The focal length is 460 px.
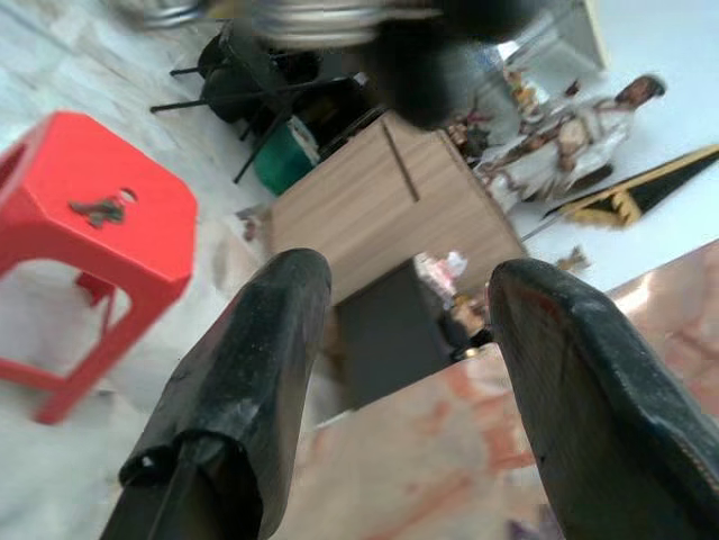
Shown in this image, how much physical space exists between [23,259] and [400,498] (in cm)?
56.8

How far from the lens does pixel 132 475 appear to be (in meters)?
0.06

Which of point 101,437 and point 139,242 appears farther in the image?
point 101,437

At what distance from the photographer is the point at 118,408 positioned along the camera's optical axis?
3.198 feet

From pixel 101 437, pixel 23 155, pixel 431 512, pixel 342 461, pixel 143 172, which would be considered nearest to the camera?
pixel 431 512

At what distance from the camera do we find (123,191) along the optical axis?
717 millimetres

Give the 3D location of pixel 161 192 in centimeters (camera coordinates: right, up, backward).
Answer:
(-34.9, 12.7, -79.7)

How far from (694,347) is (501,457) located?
0.637ft

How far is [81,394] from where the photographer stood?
0.82m

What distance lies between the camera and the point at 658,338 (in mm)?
404

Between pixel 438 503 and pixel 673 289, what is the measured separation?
0.985 ft

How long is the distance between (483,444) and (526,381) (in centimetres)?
39.7

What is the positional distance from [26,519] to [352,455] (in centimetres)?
64.5

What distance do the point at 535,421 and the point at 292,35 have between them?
3.07 inches

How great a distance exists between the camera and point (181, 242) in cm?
76.3

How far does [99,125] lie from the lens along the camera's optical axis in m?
0.76

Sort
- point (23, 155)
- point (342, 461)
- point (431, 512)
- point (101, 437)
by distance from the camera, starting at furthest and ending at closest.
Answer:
point (101, 437) > point (23, 155) > point (342, 461) > point (431, 512)

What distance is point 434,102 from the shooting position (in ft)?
0.30

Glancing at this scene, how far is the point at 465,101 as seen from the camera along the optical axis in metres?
0.09

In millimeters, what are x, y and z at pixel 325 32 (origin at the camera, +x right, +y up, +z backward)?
(-6, 40, -76)

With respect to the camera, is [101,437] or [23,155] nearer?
[23,155]

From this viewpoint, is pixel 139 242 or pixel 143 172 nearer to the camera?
pixel 139 242

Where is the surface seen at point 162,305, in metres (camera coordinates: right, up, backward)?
(-0.315, -0.065, -0.725)
